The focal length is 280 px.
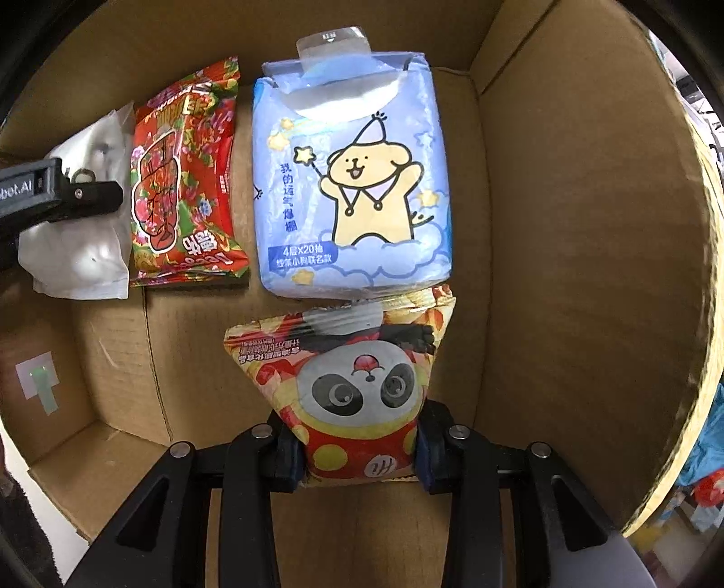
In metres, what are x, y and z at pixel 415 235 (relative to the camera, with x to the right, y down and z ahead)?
(0.019, -0.025, 0.097)

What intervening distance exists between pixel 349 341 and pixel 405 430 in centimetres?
3.3

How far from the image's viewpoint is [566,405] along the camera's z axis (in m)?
0.072

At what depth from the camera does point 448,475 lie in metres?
0.064

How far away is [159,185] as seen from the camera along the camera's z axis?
10.5 centimetres

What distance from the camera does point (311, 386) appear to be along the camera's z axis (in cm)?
7.9

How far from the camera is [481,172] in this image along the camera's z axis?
0.122 metres

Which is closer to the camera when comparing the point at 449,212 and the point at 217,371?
the point at 449,212

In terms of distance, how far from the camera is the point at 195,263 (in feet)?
0.386

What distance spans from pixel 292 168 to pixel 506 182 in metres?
0.095

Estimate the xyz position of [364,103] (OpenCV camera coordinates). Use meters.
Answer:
(0.001, -0.079, 0.088)

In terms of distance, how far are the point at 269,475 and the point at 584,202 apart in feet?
0.408

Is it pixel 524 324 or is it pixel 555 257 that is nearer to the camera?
pixel 555 257

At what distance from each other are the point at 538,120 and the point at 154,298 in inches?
8.45

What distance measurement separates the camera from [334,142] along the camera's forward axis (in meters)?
0.093

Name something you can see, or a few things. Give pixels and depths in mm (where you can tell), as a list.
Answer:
- tissue pack (352, 180): 95 mm
- open cardboard box (566, 216): 73 mm
- foam pouch (86, 226)

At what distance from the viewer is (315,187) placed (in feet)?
0.314

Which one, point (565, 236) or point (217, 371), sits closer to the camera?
point (565, 236)
